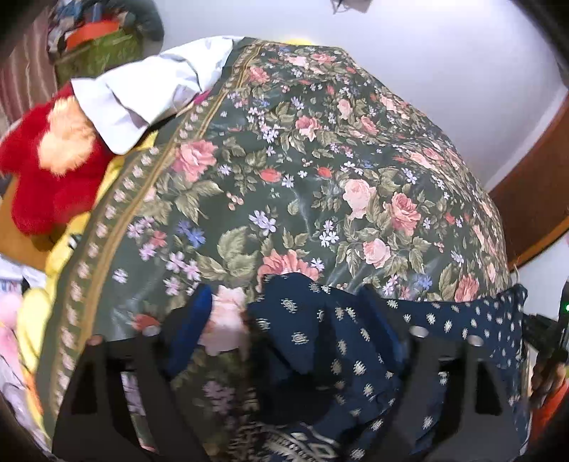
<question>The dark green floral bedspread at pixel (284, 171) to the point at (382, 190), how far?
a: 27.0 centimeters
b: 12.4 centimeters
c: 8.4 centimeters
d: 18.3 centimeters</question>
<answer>b</answer>
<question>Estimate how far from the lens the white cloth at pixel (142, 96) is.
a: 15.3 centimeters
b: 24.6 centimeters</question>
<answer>b</answer>
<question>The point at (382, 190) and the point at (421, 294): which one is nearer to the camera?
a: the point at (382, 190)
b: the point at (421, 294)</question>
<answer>b</answer>
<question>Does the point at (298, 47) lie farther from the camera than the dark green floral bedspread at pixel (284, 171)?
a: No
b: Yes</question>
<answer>b</answer>
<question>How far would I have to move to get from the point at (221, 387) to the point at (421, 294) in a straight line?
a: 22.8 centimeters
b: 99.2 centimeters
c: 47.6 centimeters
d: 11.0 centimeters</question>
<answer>a</answer>
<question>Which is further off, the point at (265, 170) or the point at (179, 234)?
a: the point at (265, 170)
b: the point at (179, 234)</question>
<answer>a</answer>
